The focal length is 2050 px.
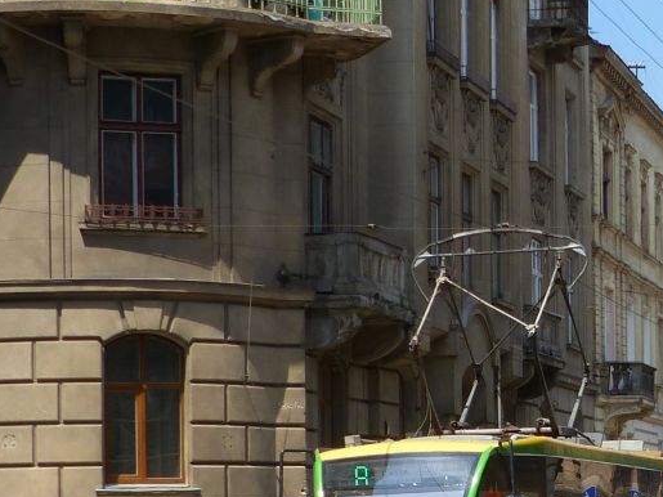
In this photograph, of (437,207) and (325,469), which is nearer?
(325,469)

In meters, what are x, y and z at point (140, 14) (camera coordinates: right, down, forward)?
(-2.70, -3.32, 29.27)

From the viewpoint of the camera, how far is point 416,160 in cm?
3636

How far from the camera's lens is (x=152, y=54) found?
30.3m

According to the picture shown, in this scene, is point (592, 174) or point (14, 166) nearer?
point (14, 166)

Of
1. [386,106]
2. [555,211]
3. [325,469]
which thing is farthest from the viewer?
[555,211]

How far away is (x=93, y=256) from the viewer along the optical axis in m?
29.8

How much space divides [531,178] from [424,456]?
27466 mm

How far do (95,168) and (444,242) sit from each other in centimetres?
841

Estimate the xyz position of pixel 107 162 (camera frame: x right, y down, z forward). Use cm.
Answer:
(-328, -125, 3019)

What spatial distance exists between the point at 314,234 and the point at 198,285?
254 cm

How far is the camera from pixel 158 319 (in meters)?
29.9

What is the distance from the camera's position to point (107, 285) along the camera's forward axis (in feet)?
97.2

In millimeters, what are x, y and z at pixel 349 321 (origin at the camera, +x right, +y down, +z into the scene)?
(279, 1122, 31567)

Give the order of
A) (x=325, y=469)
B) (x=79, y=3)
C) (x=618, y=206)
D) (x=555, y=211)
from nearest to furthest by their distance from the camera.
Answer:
(x=325, y=469), (x=79, y=3), (x=555, y=211), (x=618, y=206)

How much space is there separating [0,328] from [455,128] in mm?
12472

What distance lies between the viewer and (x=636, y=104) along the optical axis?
191ft

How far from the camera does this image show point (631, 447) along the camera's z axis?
2394cm

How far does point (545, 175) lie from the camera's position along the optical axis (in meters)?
46.6

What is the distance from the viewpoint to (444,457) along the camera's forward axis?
60.8 ft

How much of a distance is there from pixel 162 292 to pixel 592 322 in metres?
24.7

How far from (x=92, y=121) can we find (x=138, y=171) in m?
1.01
